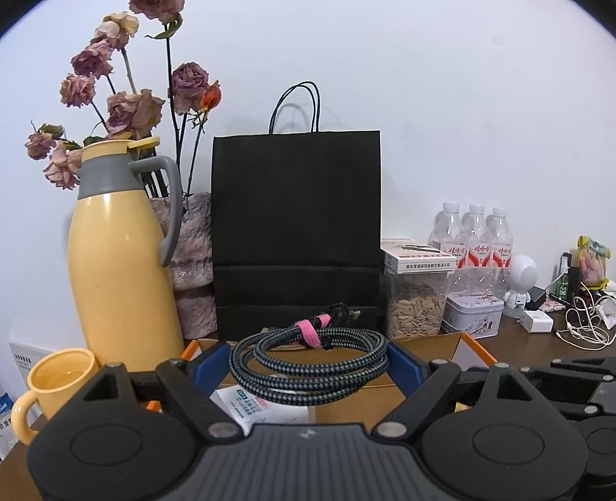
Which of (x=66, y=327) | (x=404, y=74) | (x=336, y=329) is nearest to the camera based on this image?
(x=336, y=329)

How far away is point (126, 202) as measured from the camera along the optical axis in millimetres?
267

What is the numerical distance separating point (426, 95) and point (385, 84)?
8.7 centimetres

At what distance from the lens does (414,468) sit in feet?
0.148

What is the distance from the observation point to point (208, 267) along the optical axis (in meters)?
0.437

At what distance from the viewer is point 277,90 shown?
0.445 metres

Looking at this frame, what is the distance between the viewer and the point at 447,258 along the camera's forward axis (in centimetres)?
38.0

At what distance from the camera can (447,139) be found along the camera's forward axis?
470mm

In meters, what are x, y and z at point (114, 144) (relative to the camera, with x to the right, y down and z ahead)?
(-0.220, -0.151, 0.242)

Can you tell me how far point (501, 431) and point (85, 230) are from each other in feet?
1.186

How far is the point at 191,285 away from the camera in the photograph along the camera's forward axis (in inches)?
16.54

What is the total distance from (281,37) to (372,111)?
9.33 inches

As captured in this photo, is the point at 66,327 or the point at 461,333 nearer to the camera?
the point at 461,333

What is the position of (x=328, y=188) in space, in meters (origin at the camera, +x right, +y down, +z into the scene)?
(0.028, -0.128, 0.394)

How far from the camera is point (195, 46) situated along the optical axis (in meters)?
0.404

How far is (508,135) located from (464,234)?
0.270 metres

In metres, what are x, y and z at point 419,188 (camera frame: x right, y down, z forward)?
(0.211, -0.172, 0.500)

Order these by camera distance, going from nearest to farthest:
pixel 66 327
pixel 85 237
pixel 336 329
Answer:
1. pixel 336 329
2. pixel 85 237
3. pixel 66 327

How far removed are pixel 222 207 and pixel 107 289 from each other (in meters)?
0.210

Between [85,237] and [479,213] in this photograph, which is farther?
[479,213]

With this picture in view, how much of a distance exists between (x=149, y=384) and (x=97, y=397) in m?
0.021

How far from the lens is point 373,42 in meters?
0.411

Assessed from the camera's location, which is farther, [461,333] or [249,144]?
[249,144]
